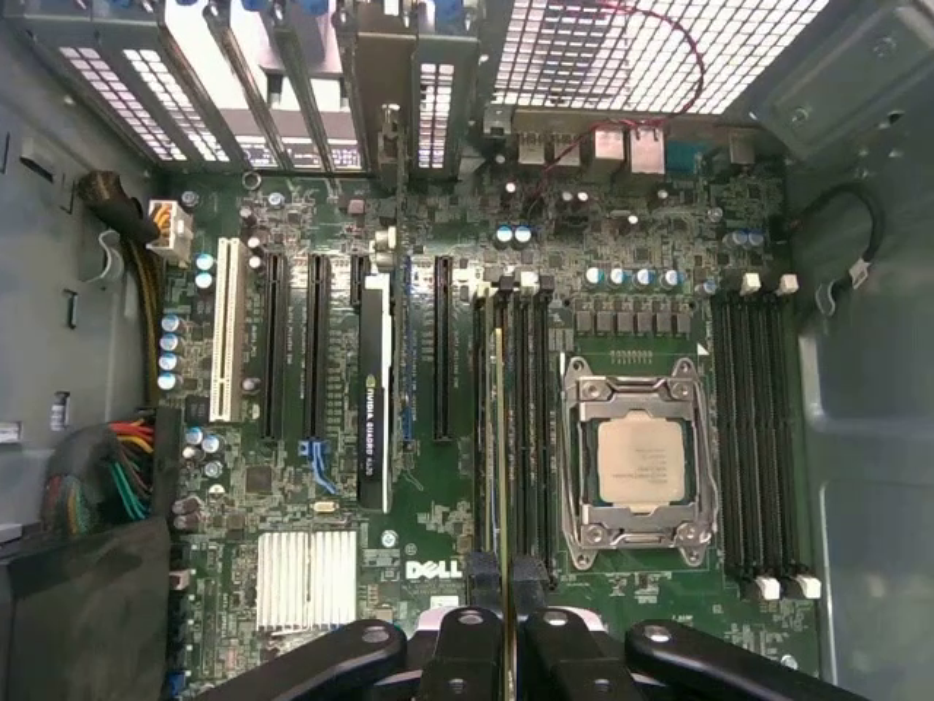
<question>For a person facing the camera, which one is on their right, the processor socket or the expansion card at (x=375, y=396)?</question>
<answer>the expansion card</answer>
<question>Using top-left origin pixel coordinates, which of the processor socket or the heatsink has the maximum vertical coordinate?</question>
<answer>the heatsink</answer>
<question>To drag the heatsink toward the centre of the photo, which way should it be pulled, left or right?</question>
<answer>right</answer>
<question>If this picture were projected onto a translucent screen, which side would the heatsink be on for someone watching from behind it: left or right?</question>
<answer>right</answer>
<question>If the processor socket is to end up where the expansion card at (x=375, y=396) is now, must it go left or right in the camera view?</question>
<answer>left</answer>
